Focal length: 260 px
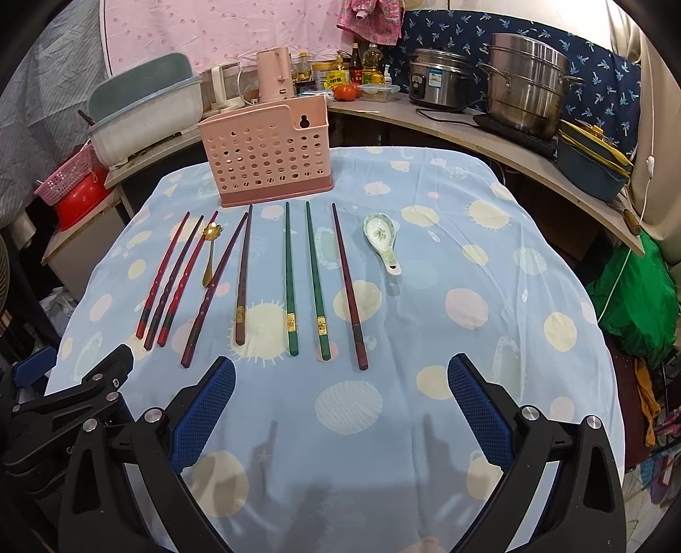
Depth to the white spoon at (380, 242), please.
about 30 centimetres
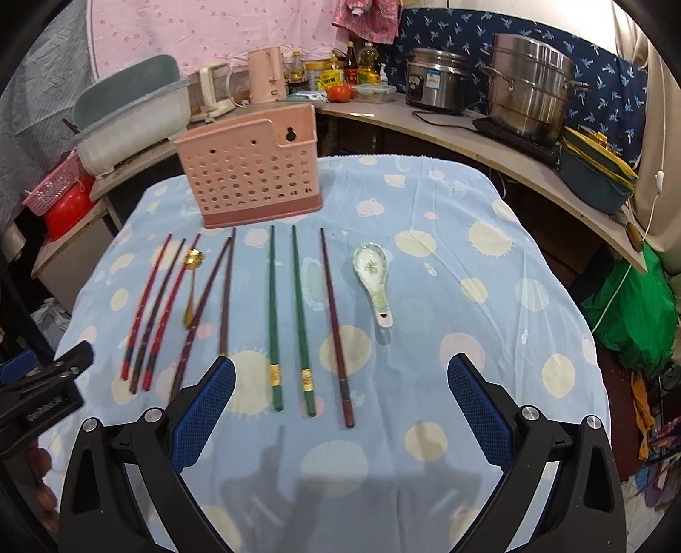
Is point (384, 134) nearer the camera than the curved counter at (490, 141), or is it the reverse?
the curved counter at (490, 141)
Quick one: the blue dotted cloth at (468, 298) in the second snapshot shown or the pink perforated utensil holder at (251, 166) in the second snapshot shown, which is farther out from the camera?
the pink perforated utensil holder
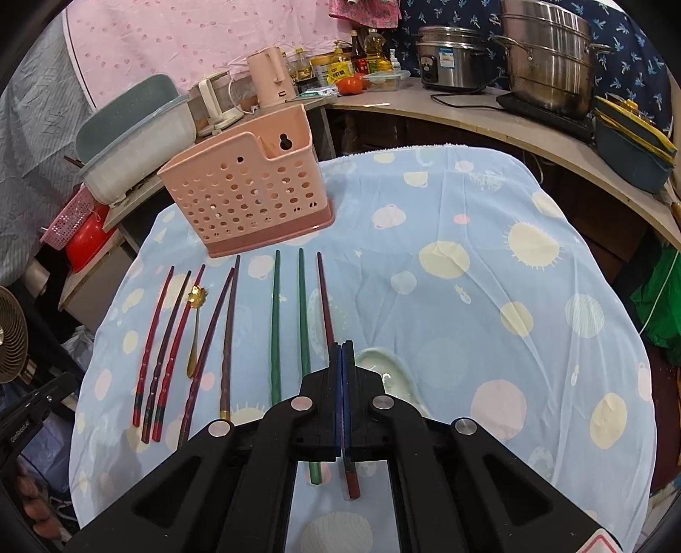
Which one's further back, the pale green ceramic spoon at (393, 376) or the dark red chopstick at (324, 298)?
the dark red chopstick
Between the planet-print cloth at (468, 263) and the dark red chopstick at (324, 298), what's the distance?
about 14 centimetres
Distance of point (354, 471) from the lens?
about 15 centimetres
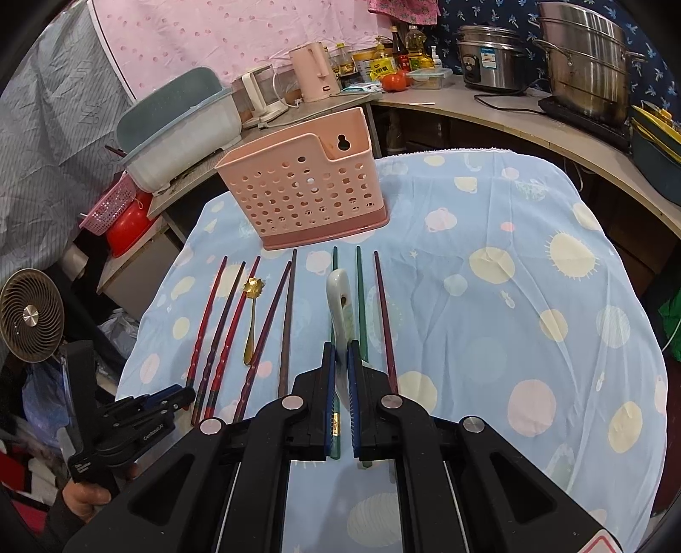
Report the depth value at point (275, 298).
about 30 centimetres
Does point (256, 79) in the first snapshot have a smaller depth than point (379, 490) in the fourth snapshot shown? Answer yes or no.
no
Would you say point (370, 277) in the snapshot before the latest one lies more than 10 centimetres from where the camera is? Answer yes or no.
yes
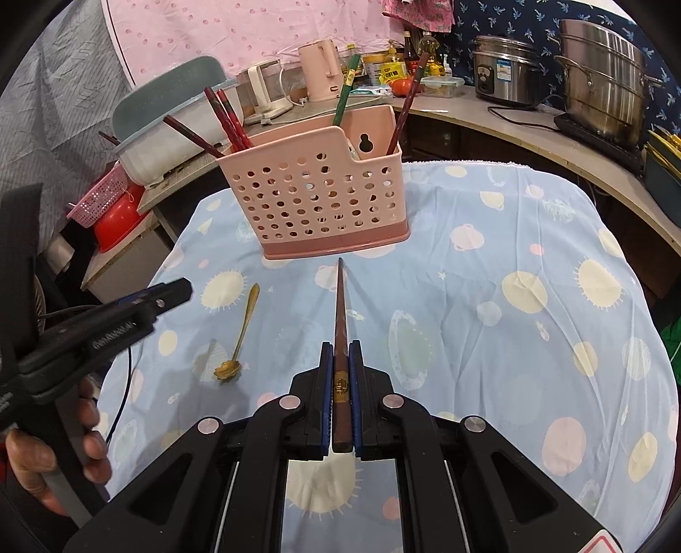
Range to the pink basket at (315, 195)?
about 25 centimetres
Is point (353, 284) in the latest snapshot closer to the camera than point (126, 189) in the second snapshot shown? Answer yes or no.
yes
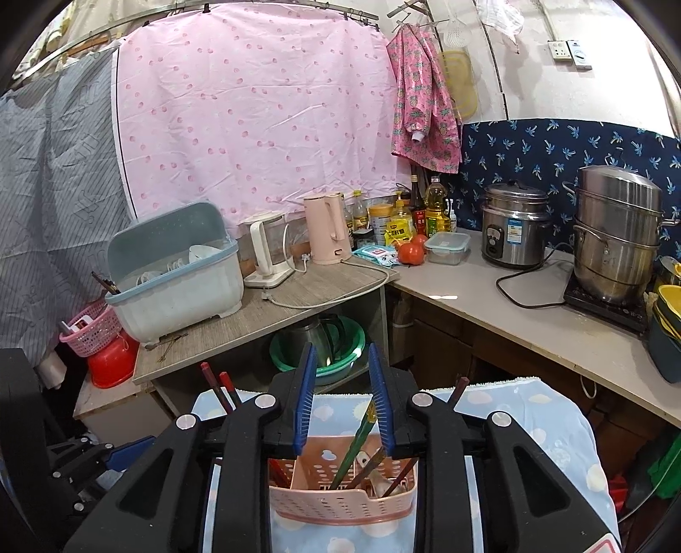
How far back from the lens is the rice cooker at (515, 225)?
about 67 centimetres
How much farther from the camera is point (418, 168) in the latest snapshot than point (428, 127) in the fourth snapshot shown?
31 centimetres
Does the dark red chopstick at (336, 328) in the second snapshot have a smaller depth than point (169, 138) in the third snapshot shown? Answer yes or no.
yes
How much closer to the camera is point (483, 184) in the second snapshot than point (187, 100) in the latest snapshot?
20 centimetres
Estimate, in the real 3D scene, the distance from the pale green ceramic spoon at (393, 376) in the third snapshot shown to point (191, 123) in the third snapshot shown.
about 84 centimetres
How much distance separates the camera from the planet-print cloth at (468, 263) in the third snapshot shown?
about 24 centimetres
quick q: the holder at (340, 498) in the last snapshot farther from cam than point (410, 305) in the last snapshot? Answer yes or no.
no
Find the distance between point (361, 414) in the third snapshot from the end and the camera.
about 7 centimetres
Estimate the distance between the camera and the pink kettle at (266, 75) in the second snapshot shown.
about 73 centimetres
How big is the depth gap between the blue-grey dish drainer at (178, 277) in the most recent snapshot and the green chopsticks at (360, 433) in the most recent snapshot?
about 33 centimetres
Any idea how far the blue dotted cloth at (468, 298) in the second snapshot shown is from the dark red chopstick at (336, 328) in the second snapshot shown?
about 14 centimetres
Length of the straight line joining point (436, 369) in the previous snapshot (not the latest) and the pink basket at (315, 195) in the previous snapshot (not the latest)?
about 20 centimetres
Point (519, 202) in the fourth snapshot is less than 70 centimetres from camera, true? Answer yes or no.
yes
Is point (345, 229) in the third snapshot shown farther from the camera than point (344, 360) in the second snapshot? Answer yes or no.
yes
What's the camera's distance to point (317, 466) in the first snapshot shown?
about 15 centimetres
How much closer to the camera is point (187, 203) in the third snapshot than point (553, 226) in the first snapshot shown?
29 centimetres
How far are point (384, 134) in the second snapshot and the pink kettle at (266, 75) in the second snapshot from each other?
about 51 centimetres
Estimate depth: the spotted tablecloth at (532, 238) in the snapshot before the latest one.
about 25 centimetres
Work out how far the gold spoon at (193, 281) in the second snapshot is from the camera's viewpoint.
about 29 centimetres
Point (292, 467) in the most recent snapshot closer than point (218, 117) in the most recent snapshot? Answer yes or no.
yes
